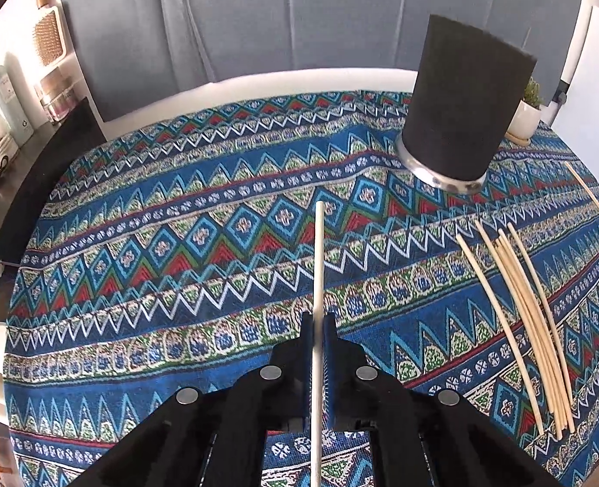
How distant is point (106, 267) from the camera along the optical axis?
0.649 feet

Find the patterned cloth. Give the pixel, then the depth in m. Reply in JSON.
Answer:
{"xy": [165, 276], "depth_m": 0.192}

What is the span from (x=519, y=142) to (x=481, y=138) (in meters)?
0.24

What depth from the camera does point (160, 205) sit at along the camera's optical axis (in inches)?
9.28

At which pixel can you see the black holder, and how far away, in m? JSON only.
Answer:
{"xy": [460, 107], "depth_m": 0.176}

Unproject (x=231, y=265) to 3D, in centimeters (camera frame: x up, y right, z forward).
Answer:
(-1.6, -5.1, 19.6)

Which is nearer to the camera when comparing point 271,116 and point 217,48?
point 271,116

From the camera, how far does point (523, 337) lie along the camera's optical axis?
148 mm

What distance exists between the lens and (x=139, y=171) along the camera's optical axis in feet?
0.89

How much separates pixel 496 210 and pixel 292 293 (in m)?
0.23

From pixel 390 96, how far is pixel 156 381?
456mm

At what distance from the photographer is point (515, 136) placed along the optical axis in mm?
309

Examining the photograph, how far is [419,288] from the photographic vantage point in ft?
0.59

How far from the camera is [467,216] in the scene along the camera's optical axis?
0.22 meters

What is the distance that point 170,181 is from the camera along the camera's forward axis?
0.838 ft

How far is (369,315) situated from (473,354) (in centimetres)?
8.6

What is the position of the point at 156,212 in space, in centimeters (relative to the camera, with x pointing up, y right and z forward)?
(3.1, -13.8, 23.2)

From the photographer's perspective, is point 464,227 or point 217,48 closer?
point 464,227

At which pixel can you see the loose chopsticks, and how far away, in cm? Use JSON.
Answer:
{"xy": [529, 319], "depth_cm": 15.2}

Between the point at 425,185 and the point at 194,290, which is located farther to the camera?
the point at 425,185
